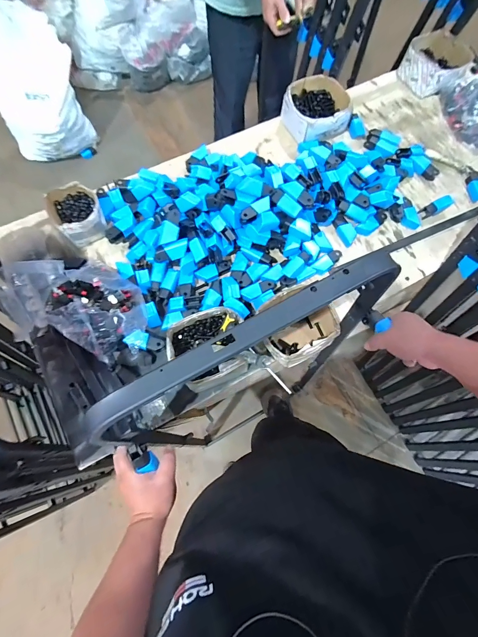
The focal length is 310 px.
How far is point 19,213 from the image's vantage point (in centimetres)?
161.8

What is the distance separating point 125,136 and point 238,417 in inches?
69.69

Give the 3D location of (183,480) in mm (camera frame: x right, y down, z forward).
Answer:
(-231, 671, 1281)

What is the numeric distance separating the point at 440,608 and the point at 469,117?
1209 mm

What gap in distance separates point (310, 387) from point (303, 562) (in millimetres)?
1173

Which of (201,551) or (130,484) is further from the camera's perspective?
(130,484)

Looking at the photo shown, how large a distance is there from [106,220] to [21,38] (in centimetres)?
145.1

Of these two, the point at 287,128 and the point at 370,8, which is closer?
the point at 287,128

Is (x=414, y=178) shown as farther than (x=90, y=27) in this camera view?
No

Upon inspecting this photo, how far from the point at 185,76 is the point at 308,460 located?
250.0 cm

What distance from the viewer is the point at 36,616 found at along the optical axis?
123.4 cm

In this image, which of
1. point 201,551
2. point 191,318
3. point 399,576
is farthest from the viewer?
point 191,318

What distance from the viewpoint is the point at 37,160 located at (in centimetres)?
174.6

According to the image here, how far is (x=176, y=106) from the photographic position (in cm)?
201.7

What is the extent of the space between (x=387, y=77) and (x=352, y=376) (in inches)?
44.02

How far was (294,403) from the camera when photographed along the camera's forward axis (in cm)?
138.2

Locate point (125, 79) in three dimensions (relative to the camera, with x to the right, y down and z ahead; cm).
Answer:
(-75.1, -158.8, 204.7)

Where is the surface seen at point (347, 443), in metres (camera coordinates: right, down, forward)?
(0.476, 0.546, 1.348)

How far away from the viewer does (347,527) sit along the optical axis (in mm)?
259

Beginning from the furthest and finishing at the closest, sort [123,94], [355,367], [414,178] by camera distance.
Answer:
[123,94], [355,367], [414,178]

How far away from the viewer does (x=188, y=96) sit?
201.4 cm

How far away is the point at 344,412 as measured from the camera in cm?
136.4

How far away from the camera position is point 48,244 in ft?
2.49
